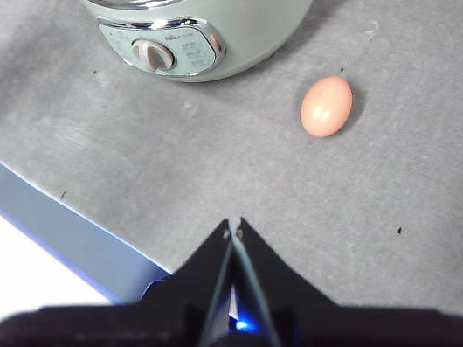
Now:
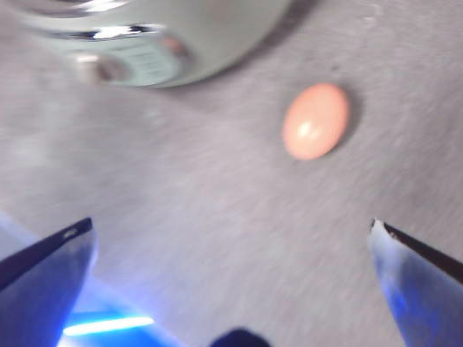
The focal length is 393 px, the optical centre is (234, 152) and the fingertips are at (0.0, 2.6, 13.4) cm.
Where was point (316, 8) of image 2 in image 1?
[326, 24]
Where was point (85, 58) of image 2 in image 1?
[140, 45]
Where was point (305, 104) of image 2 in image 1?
[318, 92]
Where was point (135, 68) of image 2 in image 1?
[182, 57]
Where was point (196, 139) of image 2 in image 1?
[224, 126]
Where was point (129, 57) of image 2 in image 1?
[178, 46]
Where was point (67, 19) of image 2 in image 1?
[127, 11]
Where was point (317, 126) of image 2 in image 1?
[327, 110]
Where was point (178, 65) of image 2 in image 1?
[216, 57]
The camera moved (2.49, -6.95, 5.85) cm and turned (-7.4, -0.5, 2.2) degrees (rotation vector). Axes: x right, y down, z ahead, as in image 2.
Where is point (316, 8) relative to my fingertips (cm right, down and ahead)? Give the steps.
Match in image 1: (326, 24)
Lens distortion: small
Corrected for the turn = (326, 24) rotated by (7.4, 0.5, -2.2) degrees = (328, -39)
Shift in y = -39 - 8 = -47 px
Pixels from centre = -39 - 152 = -191 px
Depth = (focal length * move down - pixels from centre * move ahead) / shift = (393 * (-6.95) - (-191) * 5.85) / (-47) = (-2731.35 - (-1117.35)) / (-47) = -1614 / (-47) = 34.3 cm
Right of the camera = (x - centre x) * depth / focal length = (316 - 234) * 34.3 / 393 = 7.2 cm
Down from the camera = (y - centre y) * depth / focal length = (8 - 152) * 34.3 / 393 = -12.6 cm
Offset = (right, down, depth) - fingertips = (7.2, -12.6, 34.3) - (0.0, 2.6, 13.4) = (7.2, -15.2, 20.9) cm
Between the fingers? no
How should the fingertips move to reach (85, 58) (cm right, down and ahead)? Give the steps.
Match in image 1: (140, 45)
Lens distortion: small
Corrected for the turn = (140, 45) rotated by (7.4, 0.5, -2.2) degrees = (134, -8)
Shift in y = -8 - 58 = -66 px
Pixels from centre = -8 - 152 = -160 px
Depth = (focal length * move down - pixels from centre * move ahead) / shift = (393 * (-6.95) - (-160) * 5.85) / (-66) = (-2731.35 - (-936)) / (-66) = -1795.35 / (-66) = 27.2 cm
Right of the camera = (x - centre x) * depth / focal length = (85 - 234) * 27.2 / 393 = -10.3 cm
Down from the camera = (y - centre y) * depth / focal length = (58 - 152) * 27.2 / 393 = -6.5 cm
Offset = (right, down, depth) - fingertips = (-10.3, -6.5, 27.2) - (0.0, 2.6, 13.4) = (-10.3, -9.1, 13.8) cm
Between the fingers? no
